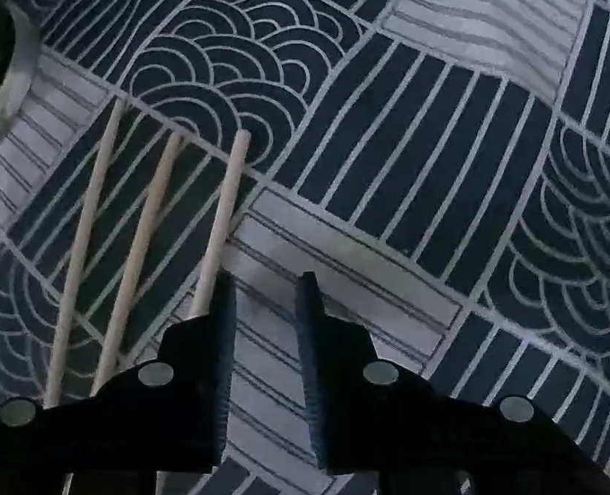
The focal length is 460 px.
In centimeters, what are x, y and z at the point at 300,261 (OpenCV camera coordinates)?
(-0.1, 0.4, 13.7)

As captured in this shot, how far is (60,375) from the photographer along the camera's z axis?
0.446 feet

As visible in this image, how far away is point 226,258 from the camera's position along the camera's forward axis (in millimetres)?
140

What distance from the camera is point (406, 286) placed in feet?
0.433

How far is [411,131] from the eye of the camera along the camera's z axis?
14.3 centimetres

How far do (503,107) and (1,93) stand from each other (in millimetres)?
205

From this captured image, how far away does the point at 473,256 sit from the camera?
0.132m

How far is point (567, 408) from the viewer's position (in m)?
0.117

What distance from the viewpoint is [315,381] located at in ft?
0.278

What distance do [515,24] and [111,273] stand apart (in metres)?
0.177

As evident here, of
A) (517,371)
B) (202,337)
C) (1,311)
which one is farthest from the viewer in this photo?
(1,311)

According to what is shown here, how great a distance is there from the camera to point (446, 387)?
0.124 metres

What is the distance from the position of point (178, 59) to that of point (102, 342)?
110 mm

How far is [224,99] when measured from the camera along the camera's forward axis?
154 millimetres

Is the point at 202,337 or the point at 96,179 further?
the point at 96,179

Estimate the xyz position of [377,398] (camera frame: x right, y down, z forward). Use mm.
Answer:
(13, 27, 76)

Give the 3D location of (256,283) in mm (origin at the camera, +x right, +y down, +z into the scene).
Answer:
(-15, 11, 137)

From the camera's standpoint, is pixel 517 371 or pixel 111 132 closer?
pixel 517 371

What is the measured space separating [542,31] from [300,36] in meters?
0.098

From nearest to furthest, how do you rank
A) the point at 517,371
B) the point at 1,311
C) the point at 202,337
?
the point at 202,337 → the point at 517,371 → the point at 1,311

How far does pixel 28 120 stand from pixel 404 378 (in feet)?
0.587

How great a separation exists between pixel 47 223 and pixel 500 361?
162 mm
